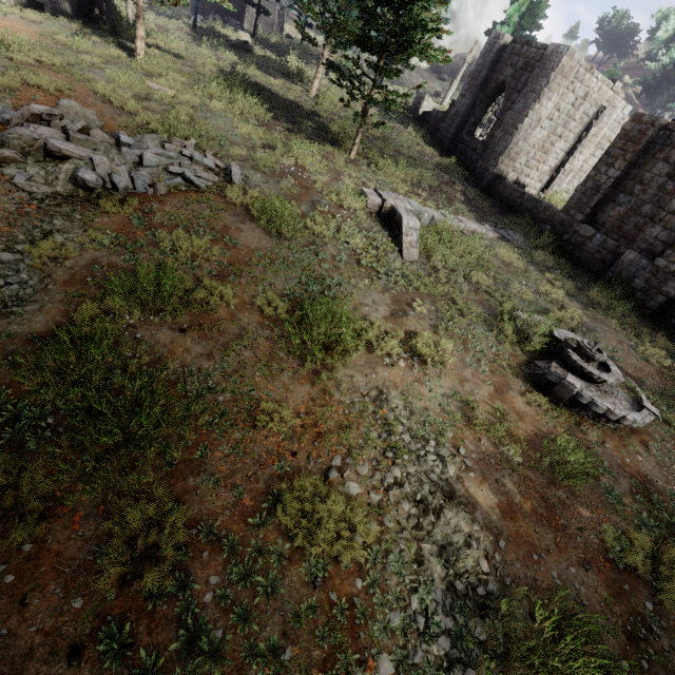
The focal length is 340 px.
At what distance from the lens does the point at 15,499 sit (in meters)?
4.23

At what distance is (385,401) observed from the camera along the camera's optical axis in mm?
7027

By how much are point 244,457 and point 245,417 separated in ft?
2.28

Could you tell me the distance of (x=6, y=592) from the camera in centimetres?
371

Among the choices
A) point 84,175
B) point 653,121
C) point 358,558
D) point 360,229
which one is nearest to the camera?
point 358,558

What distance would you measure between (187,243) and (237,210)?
2.36 metres

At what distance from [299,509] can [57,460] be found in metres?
3.38

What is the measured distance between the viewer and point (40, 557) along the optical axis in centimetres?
397

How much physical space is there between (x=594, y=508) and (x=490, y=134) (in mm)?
20711

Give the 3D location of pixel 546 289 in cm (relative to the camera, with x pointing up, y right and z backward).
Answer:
(181, 789, -1273)

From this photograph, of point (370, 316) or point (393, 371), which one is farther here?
point (370, 316)

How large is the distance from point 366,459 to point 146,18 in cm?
3312

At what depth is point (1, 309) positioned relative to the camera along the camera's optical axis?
19.1ft

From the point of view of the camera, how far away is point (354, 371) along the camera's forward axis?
7.39 metres

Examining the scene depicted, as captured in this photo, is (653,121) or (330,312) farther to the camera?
(653,121)

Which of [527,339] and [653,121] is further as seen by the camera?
[653,121]

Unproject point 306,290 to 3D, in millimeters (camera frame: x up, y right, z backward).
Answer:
(1207, -800, -8680)

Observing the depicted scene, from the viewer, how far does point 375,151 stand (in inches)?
683

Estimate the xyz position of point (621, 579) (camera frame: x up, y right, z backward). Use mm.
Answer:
(-3987, 4681, -5559)

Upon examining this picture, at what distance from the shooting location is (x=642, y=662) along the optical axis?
185 inches

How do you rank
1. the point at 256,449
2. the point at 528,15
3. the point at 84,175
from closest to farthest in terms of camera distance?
the point at 256,449 < the point at 84,175 < the point at 528,15

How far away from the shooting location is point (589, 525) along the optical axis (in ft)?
20.1

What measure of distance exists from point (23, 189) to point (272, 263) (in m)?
5.56
